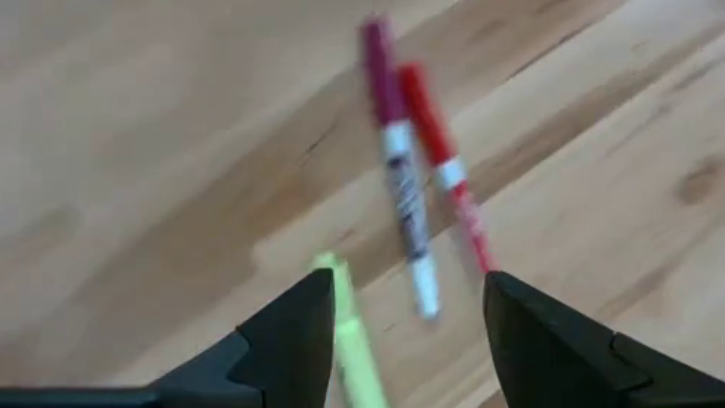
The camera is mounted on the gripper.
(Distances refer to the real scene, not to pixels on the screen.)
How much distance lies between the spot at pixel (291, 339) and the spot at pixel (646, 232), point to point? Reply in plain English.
About 0.252 metres apart.

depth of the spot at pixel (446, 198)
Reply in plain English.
Approximately 0.229 metres.

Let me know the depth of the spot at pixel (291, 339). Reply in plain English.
Roughly 0.070 metres.

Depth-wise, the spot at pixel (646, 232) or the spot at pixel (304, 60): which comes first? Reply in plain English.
The nearer one is the spot at pixel (304, 60).

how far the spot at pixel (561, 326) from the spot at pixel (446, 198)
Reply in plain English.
~0.154 metres

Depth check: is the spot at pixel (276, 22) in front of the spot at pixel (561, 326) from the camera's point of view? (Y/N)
N

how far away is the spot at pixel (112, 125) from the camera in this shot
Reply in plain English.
The depth is 0.194 metres.

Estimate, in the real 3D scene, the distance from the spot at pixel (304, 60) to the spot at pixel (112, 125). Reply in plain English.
About 0.083 metres apart.

